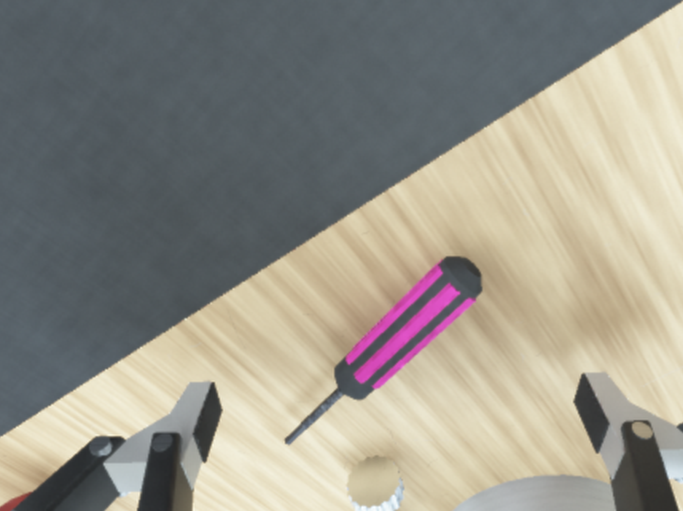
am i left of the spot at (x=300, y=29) No
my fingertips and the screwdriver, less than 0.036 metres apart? Yes
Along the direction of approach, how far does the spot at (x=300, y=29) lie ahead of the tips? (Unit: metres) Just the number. 0.02
